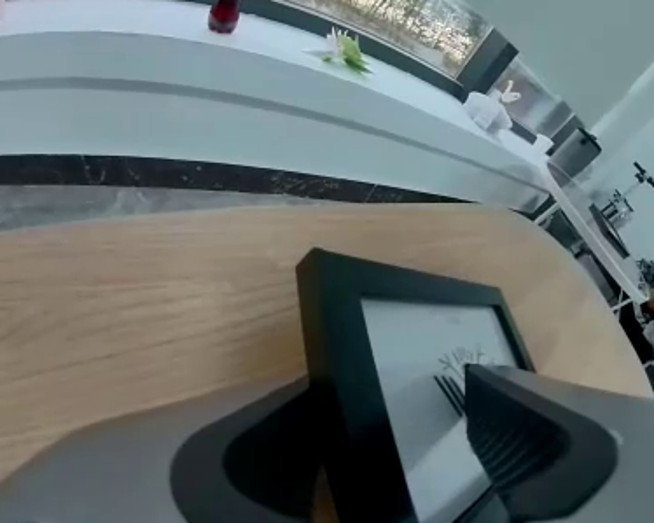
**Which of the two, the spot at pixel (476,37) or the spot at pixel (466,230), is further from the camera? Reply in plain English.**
The spot at pixel (476,37), I'd say.

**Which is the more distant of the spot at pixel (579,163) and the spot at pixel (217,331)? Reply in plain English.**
The spot at pixel (579,163) is further away.

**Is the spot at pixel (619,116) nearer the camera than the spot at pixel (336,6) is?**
No

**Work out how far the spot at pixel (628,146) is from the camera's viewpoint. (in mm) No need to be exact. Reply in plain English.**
I'd say 752 millimeters.

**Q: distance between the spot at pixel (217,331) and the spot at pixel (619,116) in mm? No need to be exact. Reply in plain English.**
About 1889 millimeters apart.

